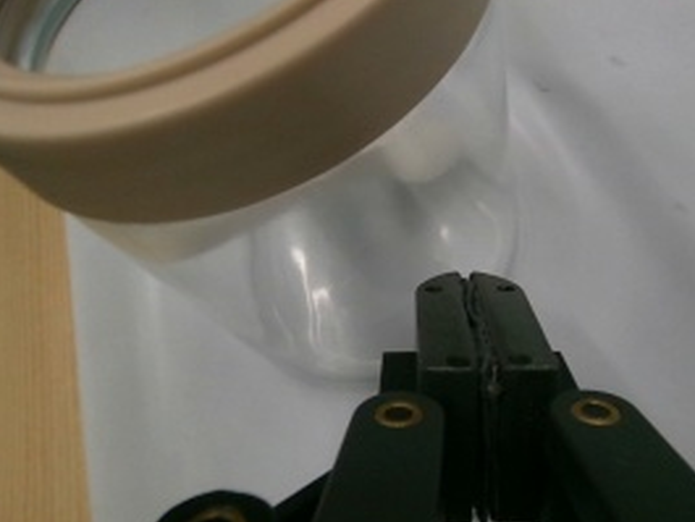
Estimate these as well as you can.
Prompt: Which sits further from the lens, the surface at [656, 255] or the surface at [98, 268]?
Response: the surface at [98, 268]

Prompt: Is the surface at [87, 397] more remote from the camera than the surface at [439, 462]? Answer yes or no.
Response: yes

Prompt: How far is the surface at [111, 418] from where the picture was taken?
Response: approximately 15.6 cm

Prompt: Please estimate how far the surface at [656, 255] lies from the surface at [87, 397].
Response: approximately 15.2 cm

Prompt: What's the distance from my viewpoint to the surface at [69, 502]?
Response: approximately 16.1 cm

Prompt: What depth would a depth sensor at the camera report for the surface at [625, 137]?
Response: approximately 14.4 cm

